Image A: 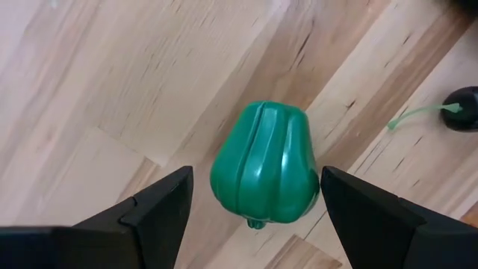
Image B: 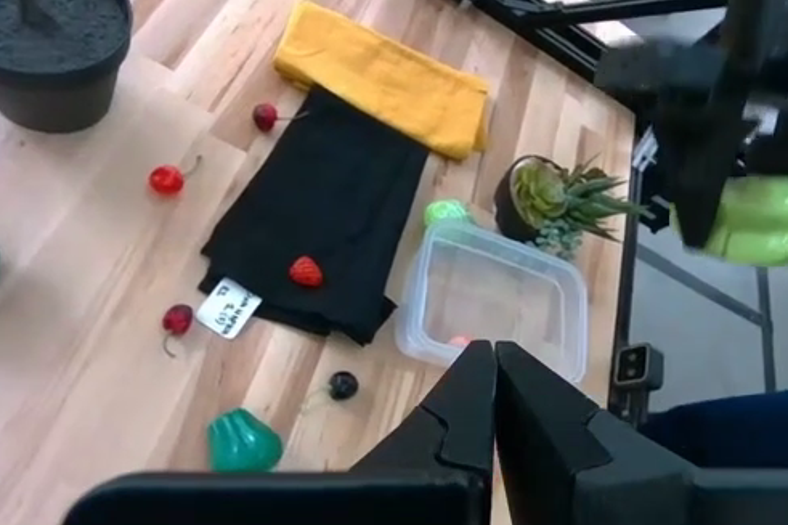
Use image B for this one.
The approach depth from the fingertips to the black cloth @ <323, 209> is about 15 in.
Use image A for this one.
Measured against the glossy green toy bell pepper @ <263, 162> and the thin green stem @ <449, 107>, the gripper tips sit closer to the glossy green toy bell pepper.
